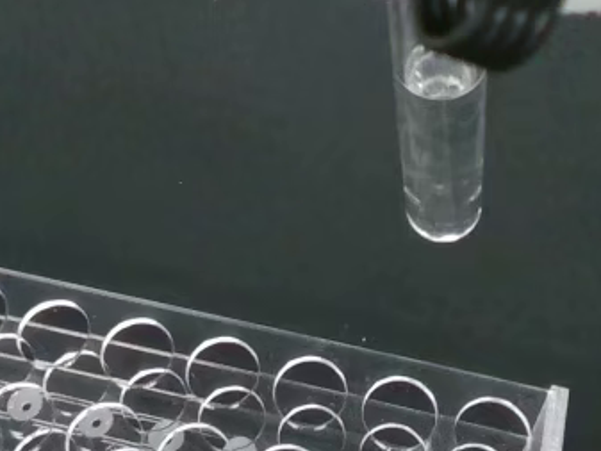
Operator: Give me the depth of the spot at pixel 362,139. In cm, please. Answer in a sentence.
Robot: The camera is separated from the spot at pixel 362,139 by 41.3 cm.
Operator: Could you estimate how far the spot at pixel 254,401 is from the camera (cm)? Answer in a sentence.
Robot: Seen from the camera, the spot at pixel 254,401 lies at a depth of 35.5 cm.
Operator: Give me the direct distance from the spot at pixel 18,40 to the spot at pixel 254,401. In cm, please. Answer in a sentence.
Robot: In the real scene, the spot at pixel 18,40 and the spot at pixel 254,401 are separated by 18.7 cm, point to point.
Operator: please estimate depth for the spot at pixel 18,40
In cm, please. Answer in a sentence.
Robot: From the lens, the spot at pixel 18,40 is about 44.2 cm away.
